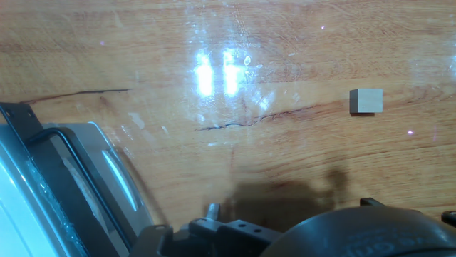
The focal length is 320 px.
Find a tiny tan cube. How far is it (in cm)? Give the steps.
Pixel: (366, 97)
Opposite edges: (366, 88), (366, 112)
Size in pixels = 112 − 88 = 24 px
True size ≈ 2.9 cm
Depth = focal length × true size / size in pixels = 320 × 2.9 / 24 = 38.7 cm
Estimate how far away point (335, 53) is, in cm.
42.3
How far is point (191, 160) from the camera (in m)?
0.429
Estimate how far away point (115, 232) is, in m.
0.300
